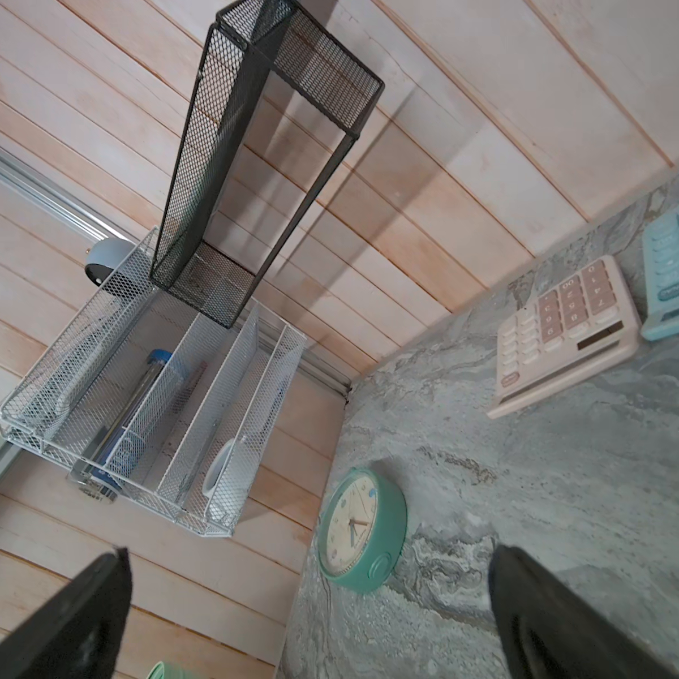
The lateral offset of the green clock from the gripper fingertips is 5.8 cm right.
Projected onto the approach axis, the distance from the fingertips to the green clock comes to 22.5 cm.
